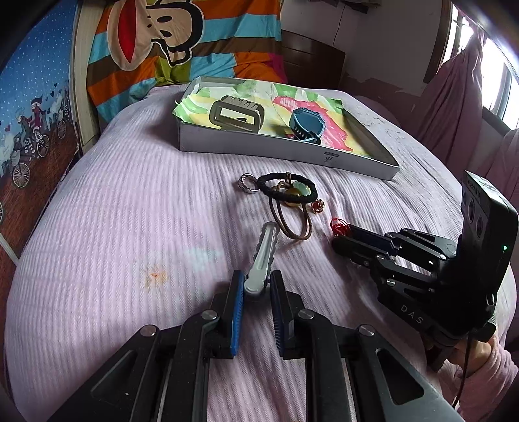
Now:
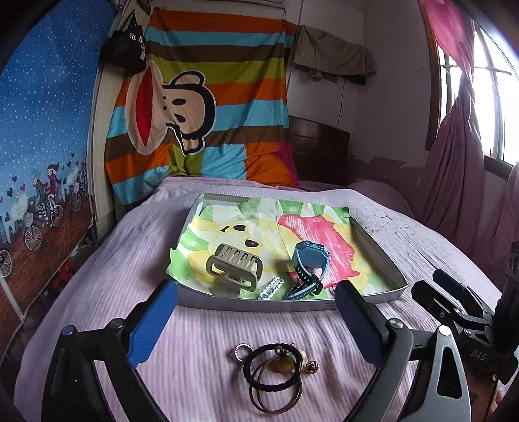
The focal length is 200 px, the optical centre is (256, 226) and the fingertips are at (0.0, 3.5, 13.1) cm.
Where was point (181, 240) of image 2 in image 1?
[183, 101]
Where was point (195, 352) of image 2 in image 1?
[200, 181]
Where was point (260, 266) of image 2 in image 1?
[262, 113]
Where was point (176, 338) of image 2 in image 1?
[181, 170]
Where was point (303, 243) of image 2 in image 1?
[299, 109]
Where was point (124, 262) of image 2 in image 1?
[124, 126]
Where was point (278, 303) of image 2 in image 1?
[282, 141]
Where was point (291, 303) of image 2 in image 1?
[294, 143]
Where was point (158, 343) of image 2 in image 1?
[162, 174]
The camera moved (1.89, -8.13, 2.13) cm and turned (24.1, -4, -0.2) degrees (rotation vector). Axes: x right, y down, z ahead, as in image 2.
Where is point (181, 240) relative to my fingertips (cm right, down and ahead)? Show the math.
In image 1: (183, 101)
Lens distortion: too large to triangulate
Depth: about 25.2 cm
Right of the camera: about -10.0 cm
Down from the camera: about 1.9 cm
From the fingertips = (right, down, depth) - fingertips = (-10.0, 1.9, 25.2) - (0.0, 3.5, 13.1) = (-10.0, -1.6, 12.1) cm
Between the fingers? no
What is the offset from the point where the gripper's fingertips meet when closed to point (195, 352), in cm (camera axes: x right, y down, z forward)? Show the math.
In image 1: (200, 181)
Lens distortion: too large to triangulate
Depth: about 14.8 cm
Right of the camera: about -5.5 cm
Down from the camera: about 11.4 cm
From the fingertips = (right, down, depth) - fingertips = (-5.5, 11.4, 14.8) - (0.0, 3.5, 13.1) = (-5.5, 7.9, 1.7) cm
Between the fingers? no
